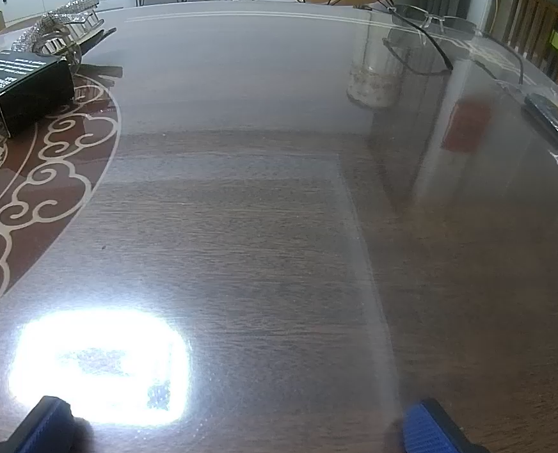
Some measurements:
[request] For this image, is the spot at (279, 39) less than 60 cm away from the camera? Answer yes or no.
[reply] Yes
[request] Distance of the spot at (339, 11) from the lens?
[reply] Maybe 43.5 cm.
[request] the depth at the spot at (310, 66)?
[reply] Depth: 28.6 cm.
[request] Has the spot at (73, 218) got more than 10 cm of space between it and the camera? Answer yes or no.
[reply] Yes
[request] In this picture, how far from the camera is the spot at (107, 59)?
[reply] I'd say 29.0 cm.
